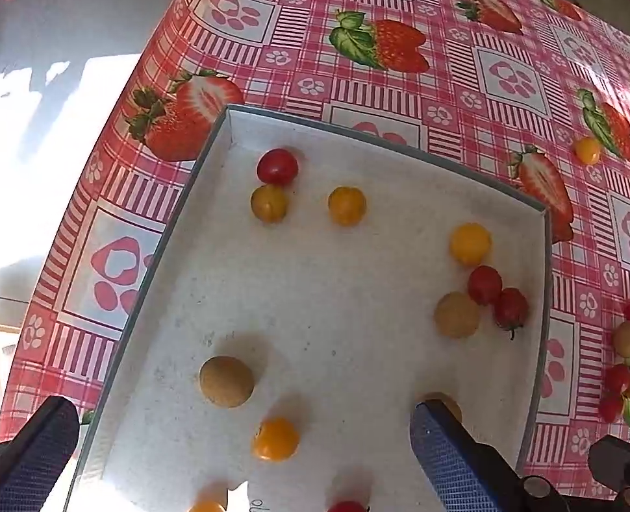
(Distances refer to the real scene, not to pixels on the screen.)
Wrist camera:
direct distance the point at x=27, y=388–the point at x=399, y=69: 330 millimetres
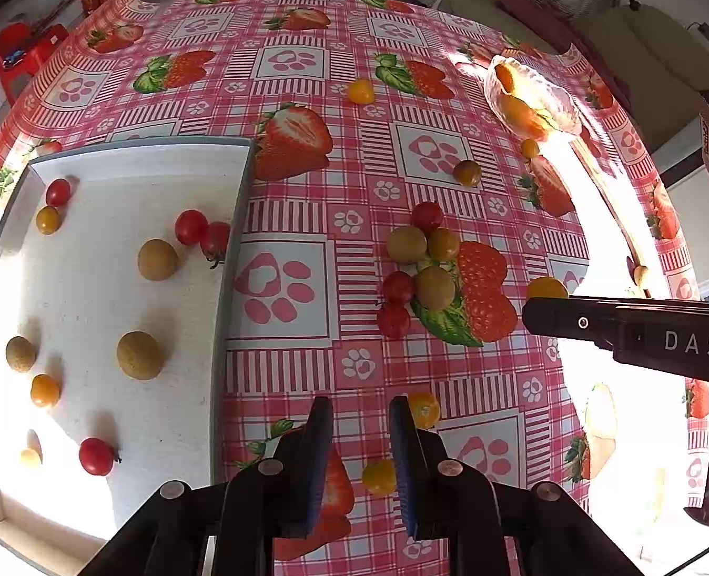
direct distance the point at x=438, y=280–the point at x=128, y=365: 178 millimetres
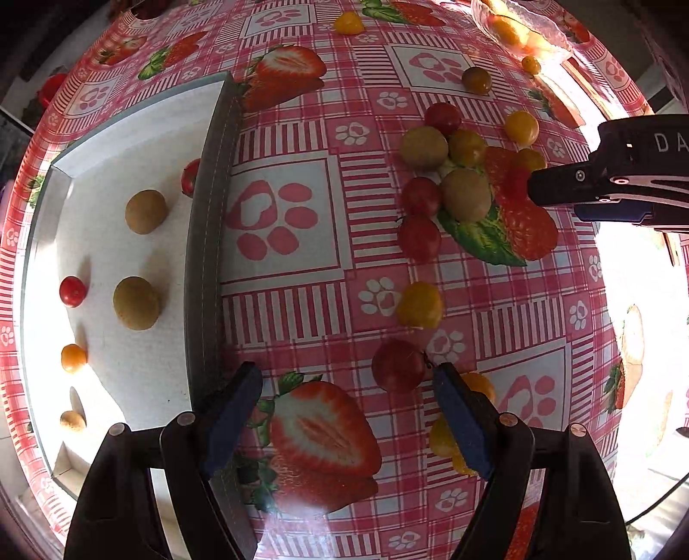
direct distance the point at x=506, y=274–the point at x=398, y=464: 112 millimetres
